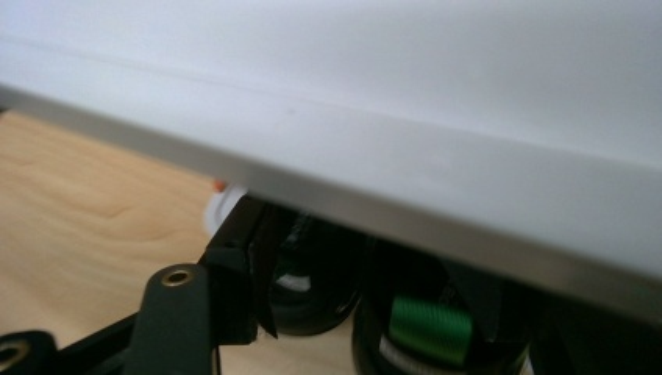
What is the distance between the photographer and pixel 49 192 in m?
0.288

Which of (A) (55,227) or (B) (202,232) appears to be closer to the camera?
(B) (202,232)

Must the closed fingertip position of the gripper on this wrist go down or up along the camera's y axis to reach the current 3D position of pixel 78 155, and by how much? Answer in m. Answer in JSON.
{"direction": "up", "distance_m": 0.035}

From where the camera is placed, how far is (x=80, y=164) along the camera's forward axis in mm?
295

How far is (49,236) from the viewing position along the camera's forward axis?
0.266 metres

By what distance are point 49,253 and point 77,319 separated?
66 millimetres

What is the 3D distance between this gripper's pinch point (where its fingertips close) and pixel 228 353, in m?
0.142

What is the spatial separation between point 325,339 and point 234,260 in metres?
0.137

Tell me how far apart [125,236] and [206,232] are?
0.067 metres

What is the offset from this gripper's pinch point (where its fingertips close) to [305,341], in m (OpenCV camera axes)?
(-0.023, 0.081, 0.079)

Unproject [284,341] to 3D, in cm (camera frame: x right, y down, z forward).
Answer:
(-2.6, 8.8, 19.4)

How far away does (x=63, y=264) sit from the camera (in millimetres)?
252

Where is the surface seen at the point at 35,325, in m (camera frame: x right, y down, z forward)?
(-0.204, 0.096, 0.234)

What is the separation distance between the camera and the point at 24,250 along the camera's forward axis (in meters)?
0.266

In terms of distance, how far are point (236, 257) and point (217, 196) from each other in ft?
0.577

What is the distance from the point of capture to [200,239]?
0.771 ft

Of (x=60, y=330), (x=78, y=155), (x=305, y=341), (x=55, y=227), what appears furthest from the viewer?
(x=78, y=155)

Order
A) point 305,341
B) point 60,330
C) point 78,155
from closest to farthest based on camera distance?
point 305,341 < point 60,330 < point 78,155

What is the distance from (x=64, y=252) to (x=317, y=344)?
210mm

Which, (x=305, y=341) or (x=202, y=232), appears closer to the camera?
(x=305, y=341)

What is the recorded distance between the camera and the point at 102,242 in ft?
0.828

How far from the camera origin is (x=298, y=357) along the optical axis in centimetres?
18.8

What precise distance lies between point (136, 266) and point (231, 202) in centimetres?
8.1

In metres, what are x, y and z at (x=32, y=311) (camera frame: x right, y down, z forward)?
(-0.212, 0.088, 0.239)

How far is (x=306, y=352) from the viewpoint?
0.188 metres
